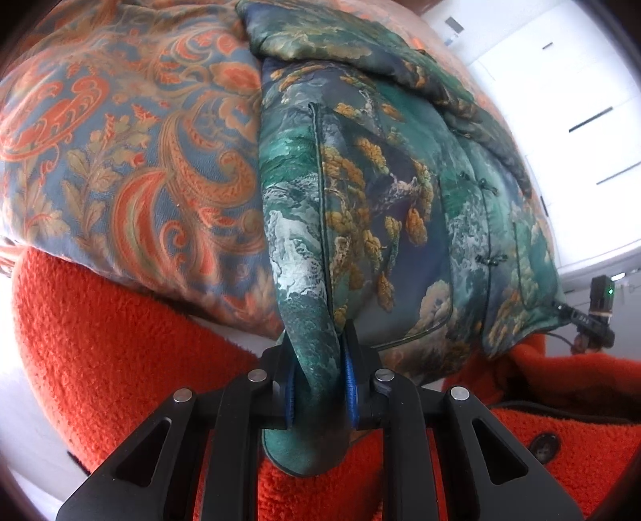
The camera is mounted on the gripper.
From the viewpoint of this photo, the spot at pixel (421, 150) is 13.9 centimetres away.
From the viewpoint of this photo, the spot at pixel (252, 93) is 12.8 centimetres away.
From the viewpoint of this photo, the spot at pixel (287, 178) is 9.8 centimetres away.
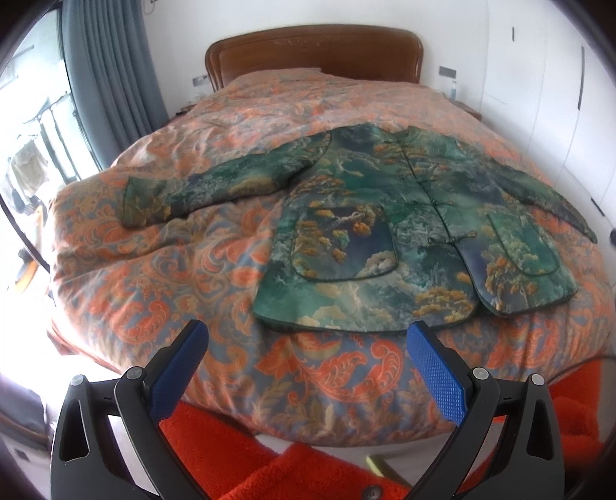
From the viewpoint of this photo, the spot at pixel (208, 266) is 28.4 centimetres away.
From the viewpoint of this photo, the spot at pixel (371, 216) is 28.5 centimetres away.
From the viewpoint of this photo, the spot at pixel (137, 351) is 18.6 centimetres away.
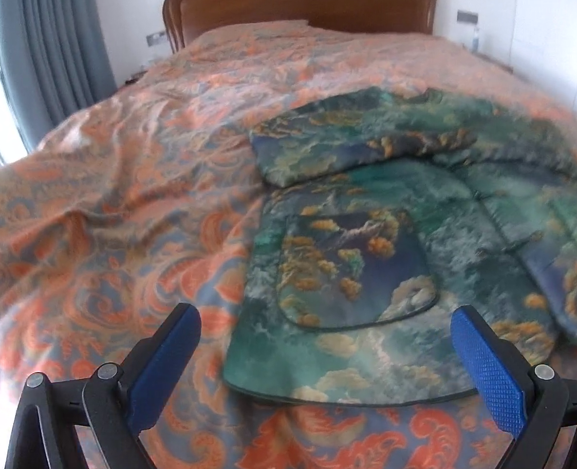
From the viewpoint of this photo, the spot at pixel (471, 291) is 17.7 centimetres away.
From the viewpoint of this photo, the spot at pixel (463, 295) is 17.6 centimetres away.
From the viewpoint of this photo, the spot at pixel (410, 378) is 15.0 centimetres away.
